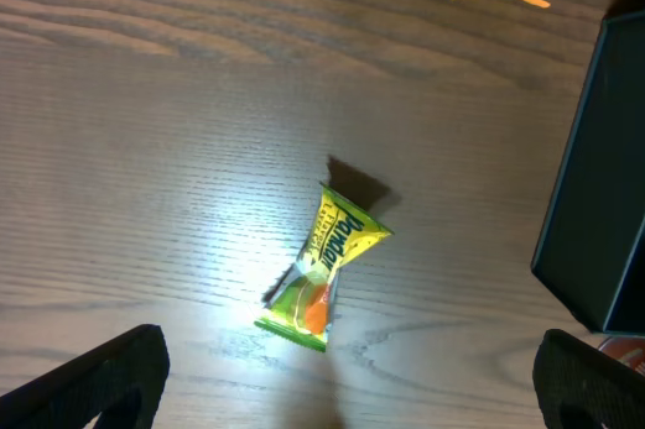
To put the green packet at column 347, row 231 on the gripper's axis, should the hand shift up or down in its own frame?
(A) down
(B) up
(A) down
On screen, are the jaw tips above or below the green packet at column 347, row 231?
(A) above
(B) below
(B) below
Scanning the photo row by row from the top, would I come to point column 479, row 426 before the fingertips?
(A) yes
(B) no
(B) no
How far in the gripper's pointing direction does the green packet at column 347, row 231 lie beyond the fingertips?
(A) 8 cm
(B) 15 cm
(B) 15 cm
